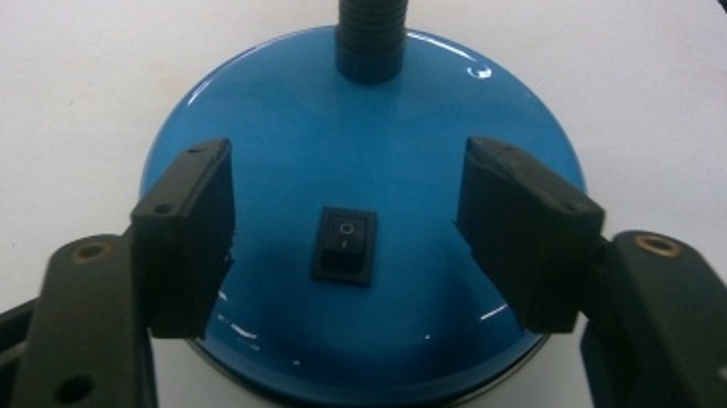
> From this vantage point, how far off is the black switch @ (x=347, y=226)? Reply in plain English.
The depth is 4.4 inches.
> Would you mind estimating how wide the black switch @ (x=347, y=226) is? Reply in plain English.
0.6 inches
